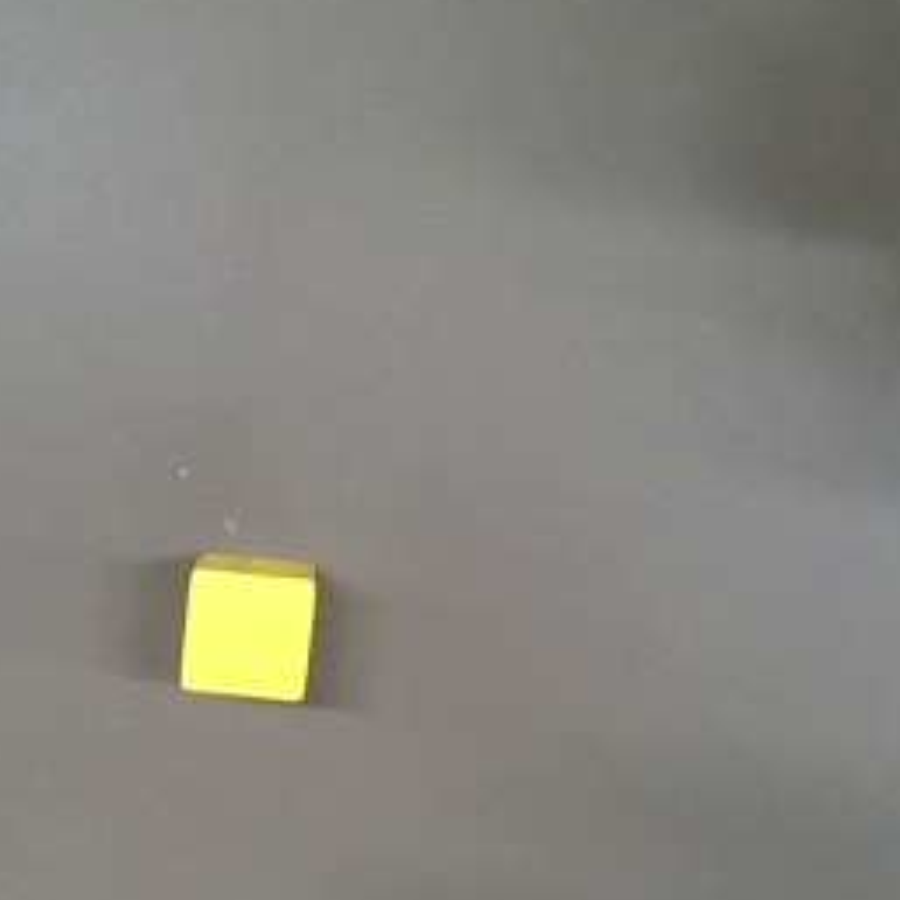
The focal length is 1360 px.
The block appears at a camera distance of 0.535 m.
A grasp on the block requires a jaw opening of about 0.052 m.
